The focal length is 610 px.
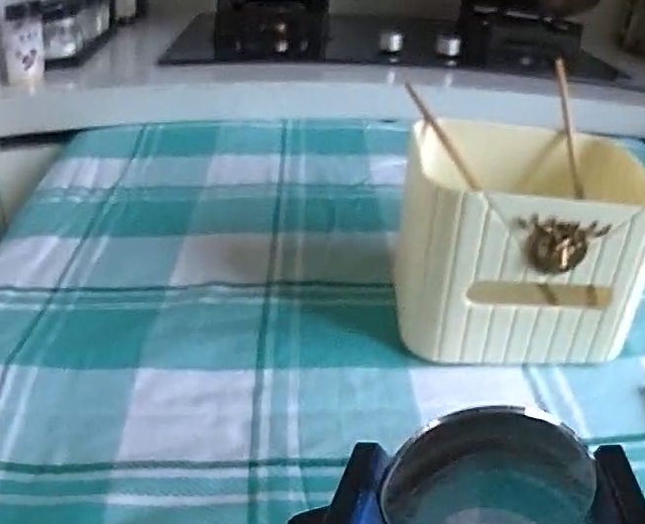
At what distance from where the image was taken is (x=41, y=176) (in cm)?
77.6

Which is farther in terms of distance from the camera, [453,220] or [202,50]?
[202,50]

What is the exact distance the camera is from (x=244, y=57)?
2.756ft

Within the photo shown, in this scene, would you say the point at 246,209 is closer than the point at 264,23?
Yes

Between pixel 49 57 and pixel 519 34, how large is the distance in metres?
0.76

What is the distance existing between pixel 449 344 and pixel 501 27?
75.6 centimetres

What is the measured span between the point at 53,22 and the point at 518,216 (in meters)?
0.75

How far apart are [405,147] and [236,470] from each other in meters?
0.48

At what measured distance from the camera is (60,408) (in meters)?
0.35

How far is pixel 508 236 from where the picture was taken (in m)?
0.34

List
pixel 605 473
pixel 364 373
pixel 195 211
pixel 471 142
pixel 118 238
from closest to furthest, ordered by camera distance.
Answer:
pixel 605 473 < pixel 364 373 < pixel 471 142 < pixel 118 238 < pixel 195 211

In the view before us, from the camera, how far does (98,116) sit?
0.74m

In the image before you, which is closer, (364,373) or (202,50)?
(364,373)

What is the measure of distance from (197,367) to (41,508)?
0.14m

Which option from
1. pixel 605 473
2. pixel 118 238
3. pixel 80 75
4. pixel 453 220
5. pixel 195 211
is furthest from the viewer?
pixel 80 75

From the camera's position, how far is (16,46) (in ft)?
2.39

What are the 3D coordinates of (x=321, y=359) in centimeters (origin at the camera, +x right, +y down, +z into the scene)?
(-0.1, 6.3, 40.0)

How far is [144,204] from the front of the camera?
583mm

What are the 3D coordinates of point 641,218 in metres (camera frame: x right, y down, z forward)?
(0.188, -0.029, 0.329)

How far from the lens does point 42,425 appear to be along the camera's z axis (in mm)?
342

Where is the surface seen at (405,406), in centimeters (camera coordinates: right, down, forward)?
(4.9, 8.7, 36.1)

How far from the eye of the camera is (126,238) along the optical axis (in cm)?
52.8

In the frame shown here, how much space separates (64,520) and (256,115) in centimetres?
56.9
